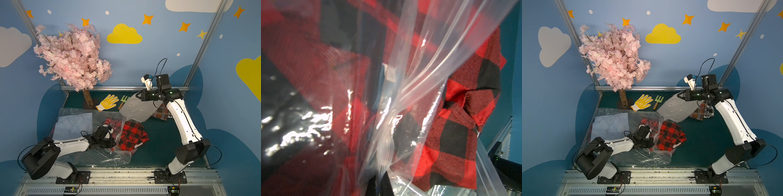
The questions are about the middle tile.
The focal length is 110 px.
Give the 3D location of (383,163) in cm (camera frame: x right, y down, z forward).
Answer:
(-0.8, 5.2, 9.3)

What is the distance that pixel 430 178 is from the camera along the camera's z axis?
5.85 inches

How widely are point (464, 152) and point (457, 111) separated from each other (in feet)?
0.185

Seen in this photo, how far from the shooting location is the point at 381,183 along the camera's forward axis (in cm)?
7.1

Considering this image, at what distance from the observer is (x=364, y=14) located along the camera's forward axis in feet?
0.211

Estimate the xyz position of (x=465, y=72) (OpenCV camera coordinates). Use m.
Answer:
(0.094, -0.031, 0.154)

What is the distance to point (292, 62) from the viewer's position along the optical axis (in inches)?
1.92

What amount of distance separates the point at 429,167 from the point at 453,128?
0.057 m

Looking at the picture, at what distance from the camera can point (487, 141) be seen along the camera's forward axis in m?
0.335

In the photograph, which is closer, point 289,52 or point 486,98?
point 289,52

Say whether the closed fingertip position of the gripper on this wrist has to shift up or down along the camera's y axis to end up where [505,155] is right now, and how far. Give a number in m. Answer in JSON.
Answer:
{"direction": "down", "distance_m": 0.129}

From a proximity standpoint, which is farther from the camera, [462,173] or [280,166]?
[462,173]

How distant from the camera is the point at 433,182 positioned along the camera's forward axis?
15.4 cm

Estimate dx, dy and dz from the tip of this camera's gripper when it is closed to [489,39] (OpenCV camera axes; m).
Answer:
(0.143, -0.127, 0.072)

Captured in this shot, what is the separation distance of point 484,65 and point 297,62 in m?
0.210

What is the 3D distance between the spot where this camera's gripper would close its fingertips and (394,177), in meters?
0.035

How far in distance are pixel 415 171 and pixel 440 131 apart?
0.180 feet

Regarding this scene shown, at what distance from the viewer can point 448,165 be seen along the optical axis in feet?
0.503

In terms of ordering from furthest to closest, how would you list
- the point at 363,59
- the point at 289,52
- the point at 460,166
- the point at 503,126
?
the point at 503,126 > the point at 460,166 > the point at 363,59 > the point at 289,52

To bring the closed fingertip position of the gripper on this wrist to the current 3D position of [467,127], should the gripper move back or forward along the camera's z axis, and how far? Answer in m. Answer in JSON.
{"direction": "forward", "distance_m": 0.070}

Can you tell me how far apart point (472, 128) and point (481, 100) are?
0.126ft

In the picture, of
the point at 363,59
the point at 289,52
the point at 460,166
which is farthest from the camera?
the point at 460,166

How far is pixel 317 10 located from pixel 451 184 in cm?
22.5

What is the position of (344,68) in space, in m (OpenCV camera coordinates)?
(-0.029, -0.017, 0.064)

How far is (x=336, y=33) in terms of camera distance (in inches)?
2.26

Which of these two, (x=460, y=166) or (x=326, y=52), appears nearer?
(x=326, y=52)

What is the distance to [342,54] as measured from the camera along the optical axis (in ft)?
0.202
